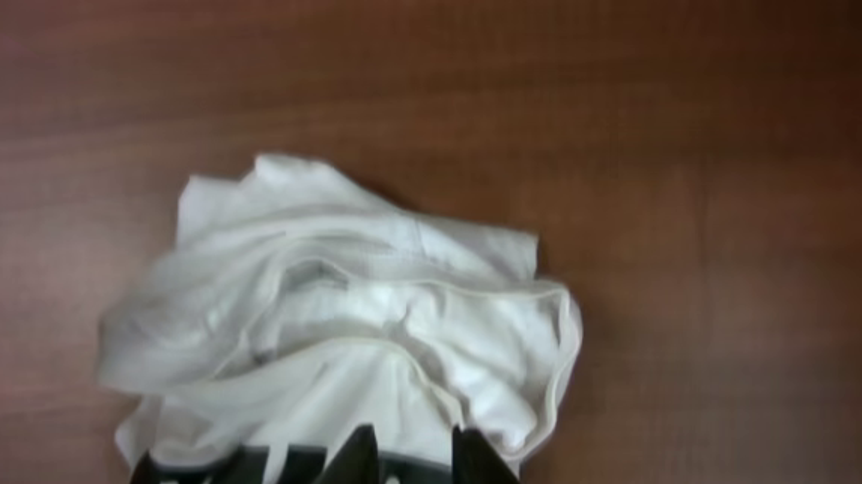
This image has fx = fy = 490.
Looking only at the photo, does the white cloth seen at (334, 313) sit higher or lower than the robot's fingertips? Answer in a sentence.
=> In the photo, the white cloth seen at (334, 313) appears higher than the robot's fingertips.
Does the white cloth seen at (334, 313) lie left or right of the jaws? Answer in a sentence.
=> The answer is left.
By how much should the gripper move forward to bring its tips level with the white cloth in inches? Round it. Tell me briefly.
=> Approximately 4 inches.
